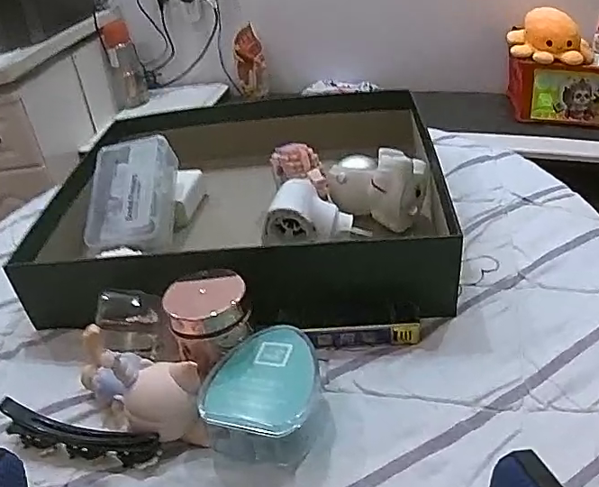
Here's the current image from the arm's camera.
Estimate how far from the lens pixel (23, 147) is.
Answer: About 119.5 cm
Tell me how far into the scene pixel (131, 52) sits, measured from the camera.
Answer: About 146.7 cm
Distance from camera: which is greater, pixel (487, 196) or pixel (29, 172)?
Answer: Pixel (29, 172)
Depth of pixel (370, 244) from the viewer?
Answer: About 29.0 cm
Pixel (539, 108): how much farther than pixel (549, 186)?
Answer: About 81.7 cm
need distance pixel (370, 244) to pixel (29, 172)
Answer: About 118.5 cm
